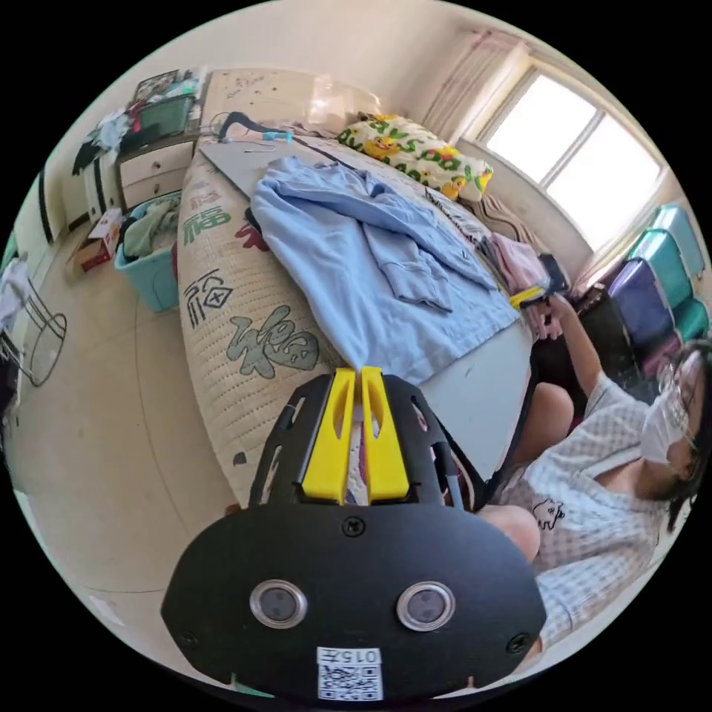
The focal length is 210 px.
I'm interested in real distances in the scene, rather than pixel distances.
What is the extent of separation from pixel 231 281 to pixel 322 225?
0.589 feet

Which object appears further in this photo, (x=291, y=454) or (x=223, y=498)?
(x=223, y=498)

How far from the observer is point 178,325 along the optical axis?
607 millimetres

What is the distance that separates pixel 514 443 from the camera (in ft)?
1.05

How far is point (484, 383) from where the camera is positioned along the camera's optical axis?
11.06 inches

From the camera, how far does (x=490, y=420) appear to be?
0.25 m

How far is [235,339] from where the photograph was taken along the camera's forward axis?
191 mm

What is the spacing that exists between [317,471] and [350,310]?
0.18 metres

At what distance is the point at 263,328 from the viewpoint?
0.659 feet

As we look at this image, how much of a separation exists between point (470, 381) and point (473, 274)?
11.85 inches

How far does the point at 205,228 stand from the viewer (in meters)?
0.25

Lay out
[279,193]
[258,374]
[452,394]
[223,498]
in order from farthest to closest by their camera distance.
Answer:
[223,498], [279,193], [452,394], [258,374]

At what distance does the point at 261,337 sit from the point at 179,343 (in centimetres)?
67.2

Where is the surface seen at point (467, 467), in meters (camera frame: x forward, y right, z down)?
(0.204, 0.127, 0.122)

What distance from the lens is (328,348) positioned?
0.21 metres

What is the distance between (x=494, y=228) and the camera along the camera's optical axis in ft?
3.73

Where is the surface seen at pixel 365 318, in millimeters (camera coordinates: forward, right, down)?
(231, 8, -50)

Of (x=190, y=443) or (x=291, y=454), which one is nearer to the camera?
(x=291, y=454)

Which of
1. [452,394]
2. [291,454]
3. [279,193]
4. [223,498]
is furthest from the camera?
[223,498]

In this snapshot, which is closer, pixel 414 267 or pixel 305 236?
pixel 305 236

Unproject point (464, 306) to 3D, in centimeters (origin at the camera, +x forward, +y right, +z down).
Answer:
(35.1, 19.9, -10.5)

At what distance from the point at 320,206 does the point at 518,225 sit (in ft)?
5.33

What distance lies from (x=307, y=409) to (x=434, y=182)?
1548 mm
